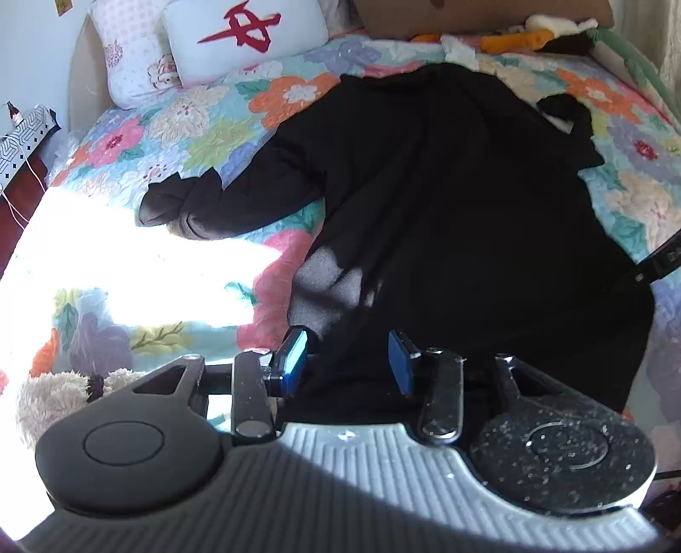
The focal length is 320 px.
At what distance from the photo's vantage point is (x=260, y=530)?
0.118 ft

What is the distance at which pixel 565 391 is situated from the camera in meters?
0.06

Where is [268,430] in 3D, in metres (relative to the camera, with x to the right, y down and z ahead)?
(-0.016, 0.036, 0.061)

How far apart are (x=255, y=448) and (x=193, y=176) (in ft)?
1.36

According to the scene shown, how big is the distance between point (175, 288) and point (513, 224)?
316mm

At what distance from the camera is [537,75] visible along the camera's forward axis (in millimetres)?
423

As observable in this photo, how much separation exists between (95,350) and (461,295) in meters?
0.35

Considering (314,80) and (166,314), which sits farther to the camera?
(314,80)

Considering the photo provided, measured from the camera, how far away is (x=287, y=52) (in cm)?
52.9

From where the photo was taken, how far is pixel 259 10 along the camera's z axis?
17.95 inches

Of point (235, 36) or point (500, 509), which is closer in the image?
point (500, 509)

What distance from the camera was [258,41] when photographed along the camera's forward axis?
49.8 cm

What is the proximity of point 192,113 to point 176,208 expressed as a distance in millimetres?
260

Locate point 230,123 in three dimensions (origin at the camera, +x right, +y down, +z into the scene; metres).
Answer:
(-0.177, -0.219, 0.443)

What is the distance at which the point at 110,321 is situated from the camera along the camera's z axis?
264 mm

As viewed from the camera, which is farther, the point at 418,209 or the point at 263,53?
the point at 263,53

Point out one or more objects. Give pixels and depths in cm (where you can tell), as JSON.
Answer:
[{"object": "patterned nightstand", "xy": [21, 140]}, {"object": "black long-sleeved garment", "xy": [446, 204], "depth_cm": 27.5}, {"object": "floral quilt", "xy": [179, 127], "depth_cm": 46.8}]

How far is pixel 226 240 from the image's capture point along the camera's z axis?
0.30 metres
